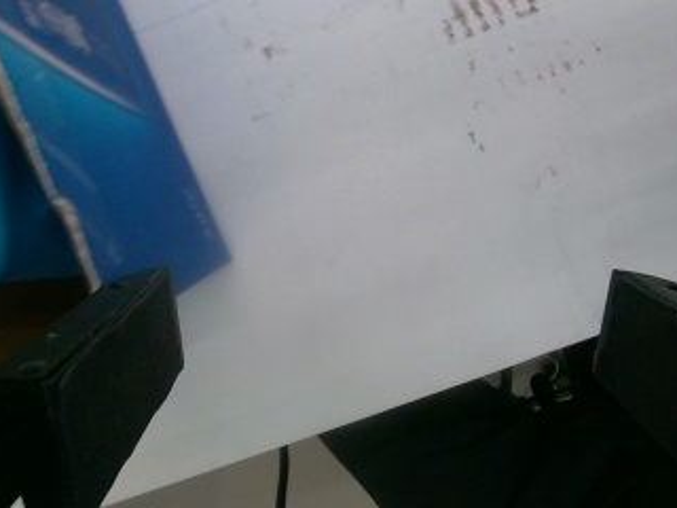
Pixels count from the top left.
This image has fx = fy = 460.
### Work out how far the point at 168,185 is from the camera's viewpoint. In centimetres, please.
Somewhere near 25.1 cm.

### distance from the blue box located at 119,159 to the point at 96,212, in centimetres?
Around 4.4 cm, point to point.

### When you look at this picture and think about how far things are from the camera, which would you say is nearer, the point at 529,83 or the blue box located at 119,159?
The blue box located at 119,159, I think.

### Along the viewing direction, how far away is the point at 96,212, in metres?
About 0.166 m from the camera.

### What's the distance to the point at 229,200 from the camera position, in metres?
Depth: 0.308 m.

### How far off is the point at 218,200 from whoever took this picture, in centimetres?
The camera is 30.7 cm from the point at 218,200.

